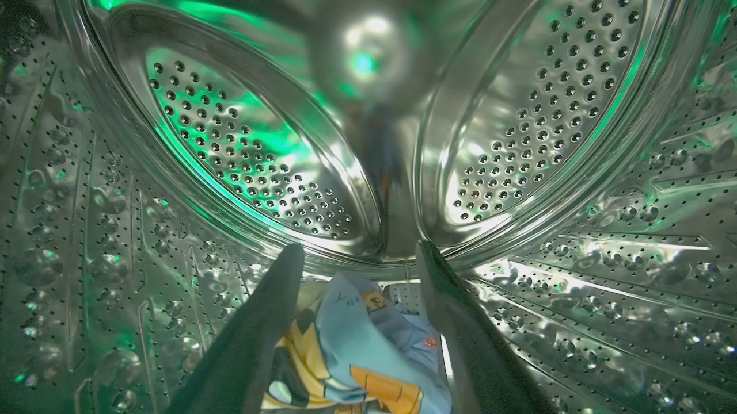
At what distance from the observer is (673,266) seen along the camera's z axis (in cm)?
17.9

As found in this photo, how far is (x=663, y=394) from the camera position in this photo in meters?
0.157

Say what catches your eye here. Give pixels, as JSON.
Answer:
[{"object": "shiny drum", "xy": [241, 155]}]

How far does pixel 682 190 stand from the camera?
181 millimetres
